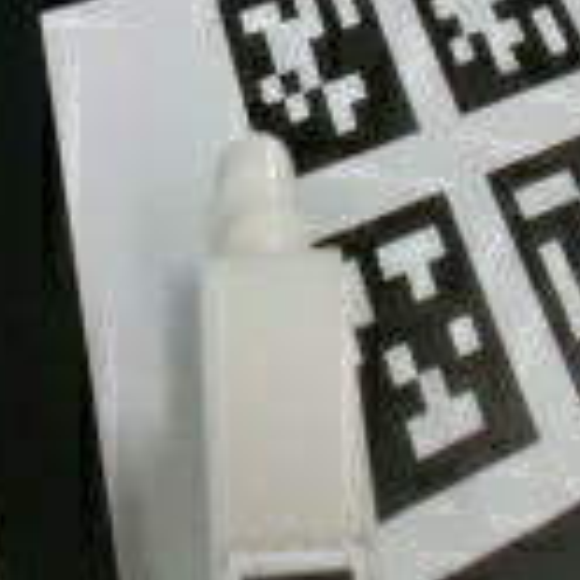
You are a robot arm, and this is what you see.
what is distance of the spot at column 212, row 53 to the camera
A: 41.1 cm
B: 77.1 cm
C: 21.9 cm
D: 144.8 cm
C
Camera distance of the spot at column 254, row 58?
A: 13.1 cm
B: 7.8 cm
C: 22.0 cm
C
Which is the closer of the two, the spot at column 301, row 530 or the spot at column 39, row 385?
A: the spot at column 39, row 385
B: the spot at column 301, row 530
B
